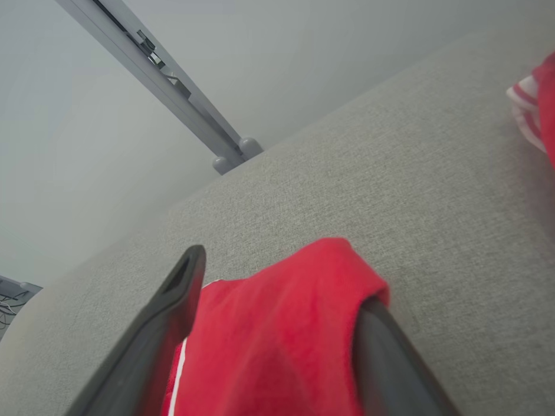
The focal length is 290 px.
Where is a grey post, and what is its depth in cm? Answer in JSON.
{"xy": [161, 79], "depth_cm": 51.9}
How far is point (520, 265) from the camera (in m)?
0.135
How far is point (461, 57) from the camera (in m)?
0.241
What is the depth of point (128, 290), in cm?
32.5
